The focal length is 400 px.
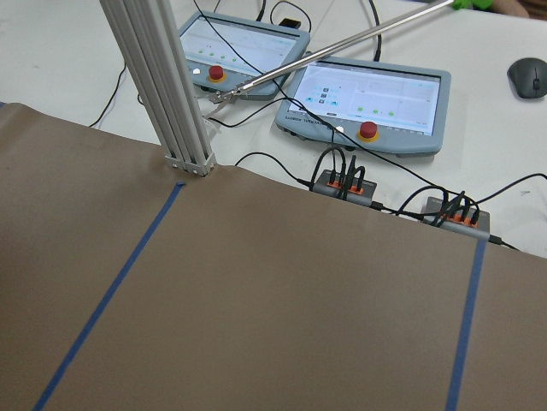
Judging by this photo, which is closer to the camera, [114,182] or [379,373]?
[379,373]

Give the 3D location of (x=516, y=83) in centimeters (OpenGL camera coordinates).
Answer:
(46.9, 23.3, -76.3)

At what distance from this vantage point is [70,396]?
419mm

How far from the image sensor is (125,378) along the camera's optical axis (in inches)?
16.76

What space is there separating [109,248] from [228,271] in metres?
0.163

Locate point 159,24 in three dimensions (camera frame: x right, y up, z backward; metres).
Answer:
(-0.110, 0.171, -0.376)

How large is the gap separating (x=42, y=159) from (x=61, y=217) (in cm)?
12.7

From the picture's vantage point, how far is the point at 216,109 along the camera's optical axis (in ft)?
2.583

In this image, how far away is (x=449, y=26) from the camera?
901mm

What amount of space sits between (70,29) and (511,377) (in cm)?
115.7

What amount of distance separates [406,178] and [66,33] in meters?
0.905

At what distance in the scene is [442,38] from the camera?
34.48 inches

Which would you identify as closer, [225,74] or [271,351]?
[271,351]

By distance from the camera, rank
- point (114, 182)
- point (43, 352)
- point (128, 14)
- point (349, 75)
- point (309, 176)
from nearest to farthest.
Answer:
point (128, 14) < point (43, 352) < point (114, 182) < point (309, 176) < point (349, 75)

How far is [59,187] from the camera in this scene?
0.581 m

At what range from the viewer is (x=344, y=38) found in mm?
902

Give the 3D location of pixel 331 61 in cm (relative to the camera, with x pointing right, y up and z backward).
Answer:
(11.6, 29.2, -80.8)

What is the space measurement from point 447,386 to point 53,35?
112.8 centimetres

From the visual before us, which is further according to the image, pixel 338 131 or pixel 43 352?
pixel 338 131

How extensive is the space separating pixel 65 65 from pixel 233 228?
27.20 inches

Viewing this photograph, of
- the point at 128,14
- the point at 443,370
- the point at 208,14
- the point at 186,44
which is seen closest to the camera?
the point at 128,14

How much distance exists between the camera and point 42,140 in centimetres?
63.6

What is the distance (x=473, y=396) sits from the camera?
0.392 metres
